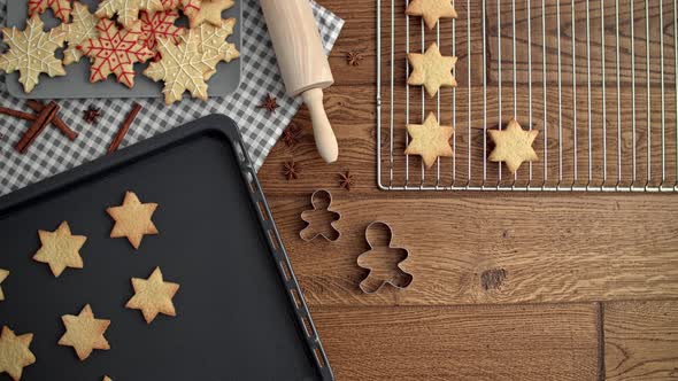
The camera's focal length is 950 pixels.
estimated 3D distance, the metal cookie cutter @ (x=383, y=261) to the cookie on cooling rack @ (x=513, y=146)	20 centimetres.
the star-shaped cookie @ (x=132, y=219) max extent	6 centimetres.
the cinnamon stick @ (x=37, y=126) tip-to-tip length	7 centimetres.
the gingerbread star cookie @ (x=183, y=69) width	9 centimetres.
